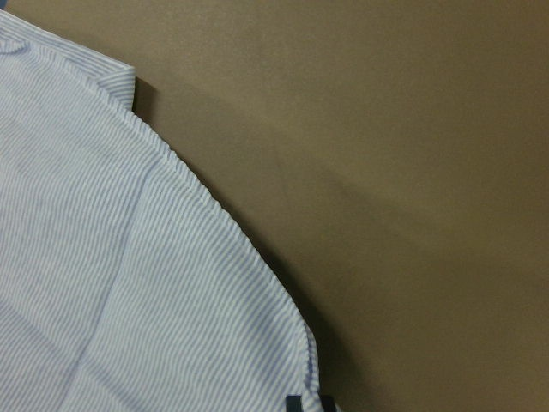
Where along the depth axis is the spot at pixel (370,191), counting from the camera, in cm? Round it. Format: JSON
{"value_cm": 19}
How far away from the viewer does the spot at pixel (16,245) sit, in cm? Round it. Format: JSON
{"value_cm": 23}
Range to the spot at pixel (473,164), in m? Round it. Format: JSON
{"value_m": 0.18}
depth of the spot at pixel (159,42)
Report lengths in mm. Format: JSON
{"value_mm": 225}
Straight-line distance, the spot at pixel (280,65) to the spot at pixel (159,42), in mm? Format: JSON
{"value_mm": 74}
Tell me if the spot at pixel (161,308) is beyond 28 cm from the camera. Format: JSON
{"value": false}
